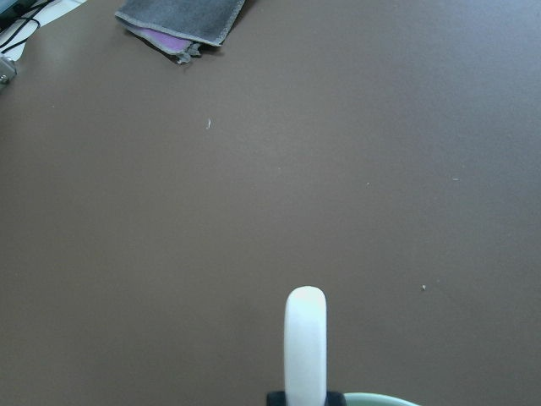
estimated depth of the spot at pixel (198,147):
32.7cm
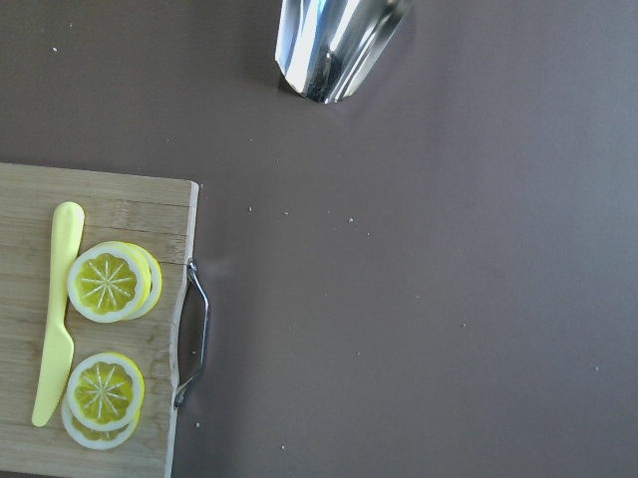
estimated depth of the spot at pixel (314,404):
36.6cm
